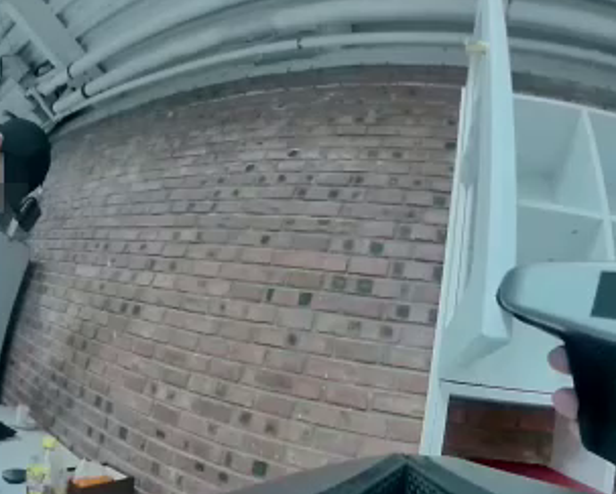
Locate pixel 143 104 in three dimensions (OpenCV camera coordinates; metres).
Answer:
(-1.043, -0.894, 1.891)

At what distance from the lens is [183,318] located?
0.985 metres

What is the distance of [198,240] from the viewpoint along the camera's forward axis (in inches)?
43.90

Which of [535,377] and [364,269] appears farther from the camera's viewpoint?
[364,269]

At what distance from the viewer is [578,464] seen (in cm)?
28.8

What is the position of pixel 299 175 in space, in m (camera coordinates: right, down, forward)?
(-0.031, -0.244, 1.087)

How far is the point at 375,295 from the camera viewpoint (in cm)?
78.5

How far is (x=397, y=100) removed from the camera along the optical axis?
1.133 m

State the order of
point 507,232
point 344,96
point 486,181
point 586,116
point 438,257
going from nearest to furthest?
point 507,232 → point 486,181 → point 586,116 → point 438,257 → point 344,96

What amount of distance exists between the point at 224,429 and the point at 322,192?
76.8cm

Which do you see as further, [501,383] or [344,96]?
[344,96]

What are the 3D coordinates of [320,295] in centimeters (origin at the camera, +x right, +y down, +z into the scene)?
(3.1, 13.2, 84.2)

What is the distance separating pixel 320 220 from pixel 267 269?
0.712 feet

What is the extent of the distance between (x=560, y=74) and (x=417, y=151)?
0.803 metres

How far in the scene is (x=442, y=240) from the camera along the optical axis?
79.1 cm

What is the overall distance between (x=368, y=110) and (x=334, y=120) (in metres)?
0.135

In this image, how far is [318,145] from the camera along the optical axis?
113.4cm

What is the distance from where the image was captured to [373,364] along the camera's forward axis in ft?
2.299

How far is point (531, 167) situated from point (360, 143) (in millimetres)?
571

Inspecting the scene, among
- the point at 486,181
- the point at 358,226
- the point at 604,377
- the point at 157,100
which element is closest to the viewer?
the point at 604,377

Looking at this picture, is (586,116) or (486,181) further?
(586,116)

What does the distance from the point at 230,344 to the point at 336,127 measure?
2.754 feet

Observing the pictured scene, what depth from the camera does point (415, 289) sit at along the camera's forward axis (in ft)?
2.469
